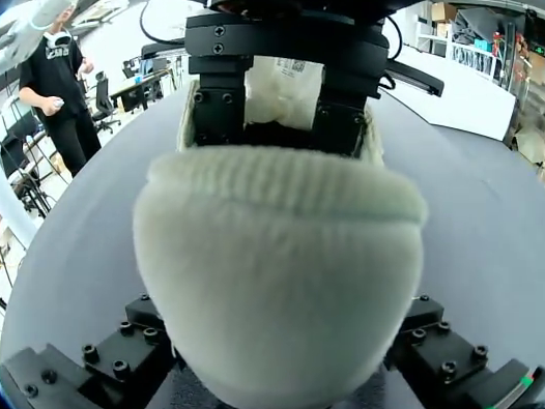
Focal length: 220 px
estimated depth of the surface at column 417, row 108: 36.3 centimeters.
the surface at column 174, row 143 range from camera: 30.0 centimeters.
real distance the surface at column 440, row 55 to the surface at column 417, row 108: 462.4 centimeters.
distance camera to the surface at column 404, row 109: 39.4 centimeters.
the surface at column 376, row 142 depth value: 8.7 centimeters.
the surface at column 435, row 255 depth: 13.6 centimeters.
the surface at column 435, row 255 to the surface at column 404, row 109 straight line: 40.2 centimeters.
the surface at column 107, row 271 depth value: 14.2 centimeters.
